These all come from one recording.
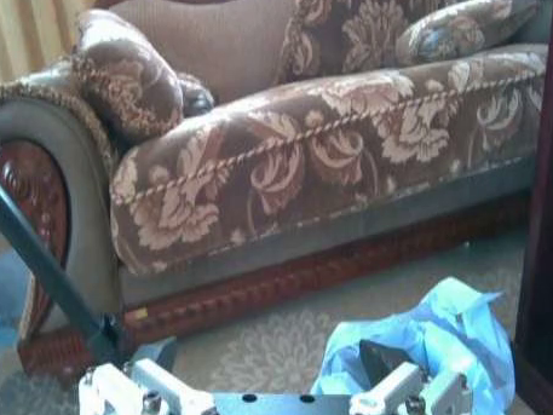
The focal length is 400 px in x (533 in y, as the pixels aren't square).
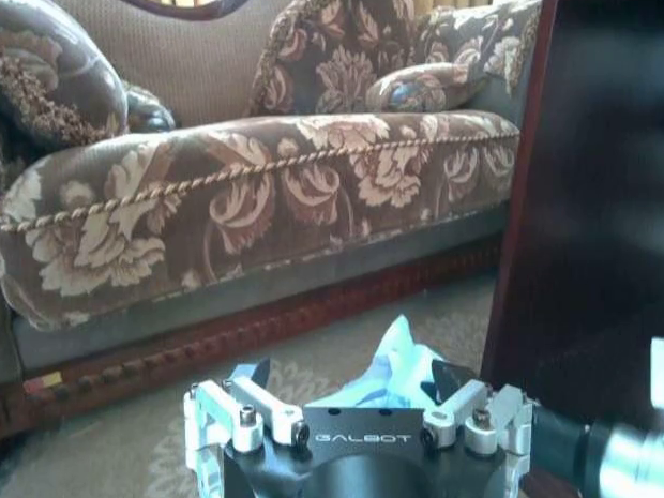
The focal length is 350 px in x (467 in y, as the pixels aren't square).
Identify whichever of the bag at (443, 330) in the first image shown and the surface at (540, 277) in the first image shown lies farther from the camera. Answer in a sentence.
I think the surface at (540, 277) in the first image shown.
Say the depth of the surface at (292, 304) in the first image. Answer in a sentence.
The camera is 1.223 m from the surface at (292, 304) in the first image.
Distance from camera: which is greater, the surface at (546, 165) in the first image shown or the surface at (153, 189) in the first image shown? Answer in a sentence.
That's the surface at (153, 189) in the first image shown.
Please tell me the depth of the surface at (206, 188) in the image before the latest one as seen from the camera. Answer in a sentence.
That's 0.905 m.
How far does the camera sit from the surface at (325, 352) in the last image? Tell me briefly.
1.003 m, roughly.
